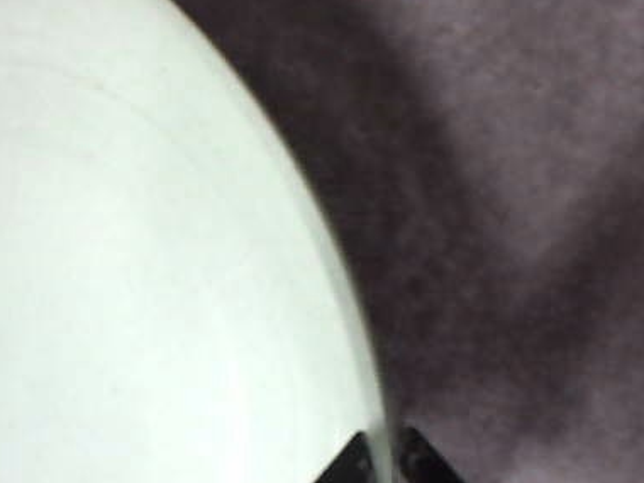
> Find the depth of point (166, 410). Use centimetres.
It's 16.3 centimetres away.
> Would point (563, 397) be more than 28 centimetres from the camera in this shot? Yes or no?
No
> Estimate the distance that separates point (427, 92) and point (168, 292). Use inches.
2.6 inches
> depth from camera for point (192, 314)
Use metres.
0.156 metres from the camera.
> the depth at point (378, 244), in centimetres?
Looks like 13.8 centimetres.
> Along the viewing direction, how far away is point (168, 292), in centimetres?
Its depth is about 15.7 centimetres.
